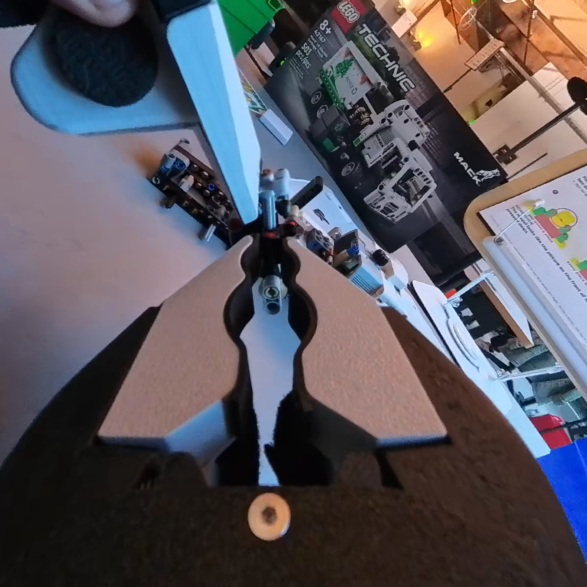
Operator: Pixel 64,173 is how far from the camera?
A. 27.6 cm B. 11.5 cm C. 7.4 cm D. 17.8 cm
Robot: D.
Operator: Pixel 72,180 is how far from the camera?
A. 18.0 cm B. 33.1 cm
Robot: A.
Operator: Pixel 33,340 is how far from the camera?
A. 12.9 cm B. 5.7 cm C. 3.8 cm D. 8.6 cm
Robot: A.
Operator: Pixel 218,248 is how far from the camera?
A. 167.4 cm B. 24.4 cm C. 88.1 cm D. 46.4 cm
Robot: B.
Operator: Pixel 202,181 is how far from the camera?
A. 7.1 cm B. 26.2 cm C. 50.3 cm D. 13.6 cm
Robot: B.
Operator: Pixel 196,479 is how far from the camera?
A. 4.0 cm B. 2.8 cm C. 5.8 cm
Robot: C.
